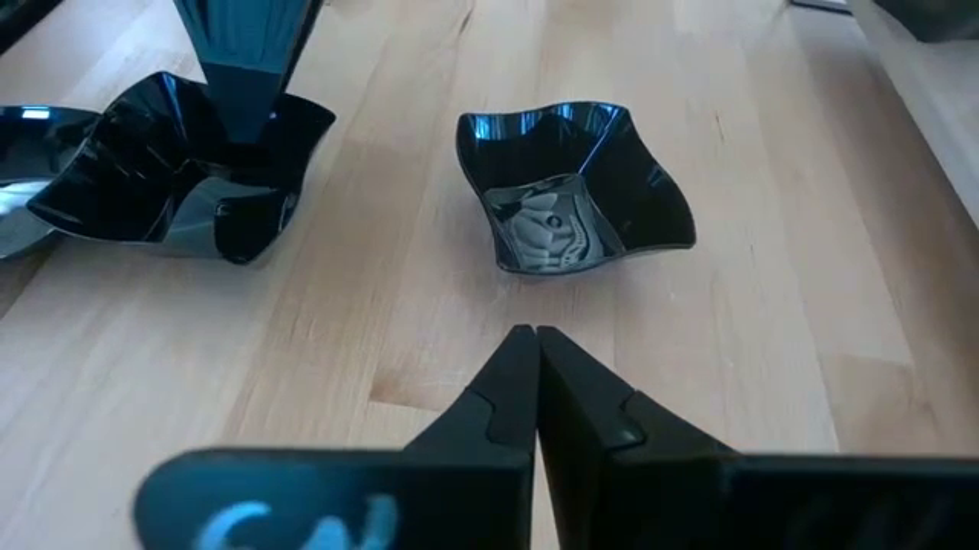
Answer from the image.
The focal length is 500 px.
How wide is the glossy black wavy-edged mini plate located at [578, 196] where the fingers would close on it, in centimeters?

8.3

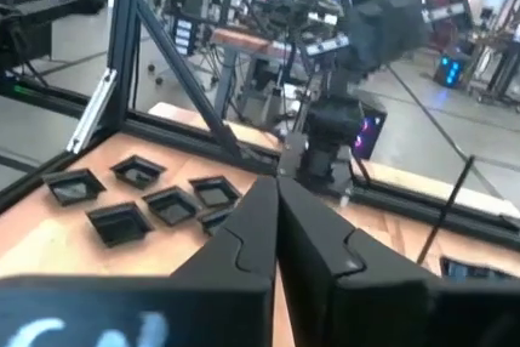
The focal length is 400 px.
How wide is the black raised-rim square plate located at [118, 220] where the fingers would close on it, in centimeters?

5.7

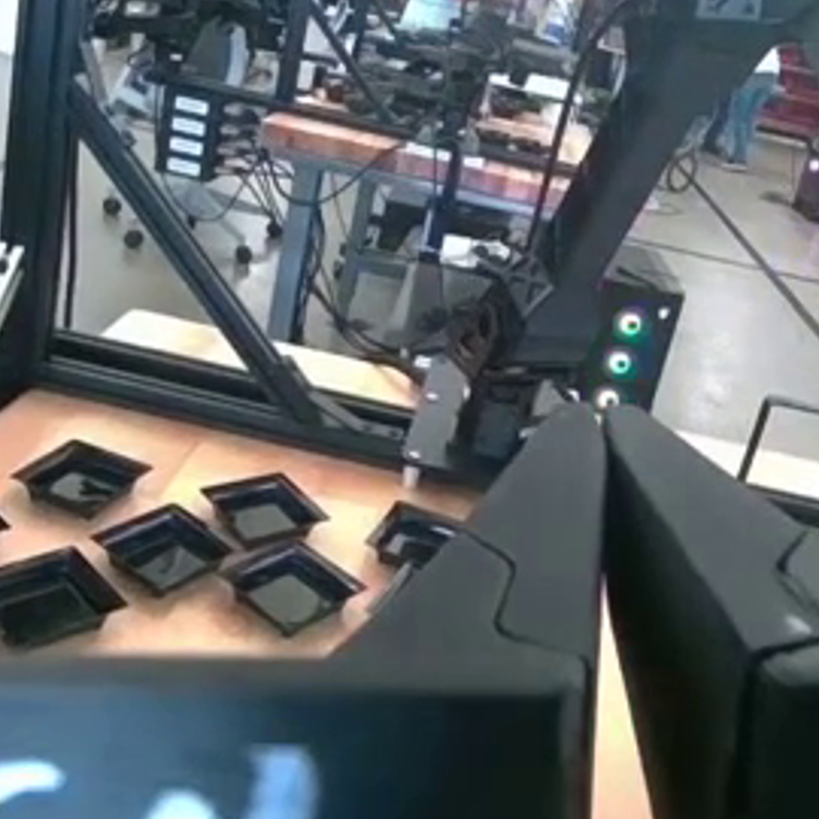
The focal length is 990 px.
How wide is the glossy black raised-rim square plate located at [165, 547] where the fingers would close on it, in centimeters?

5.7

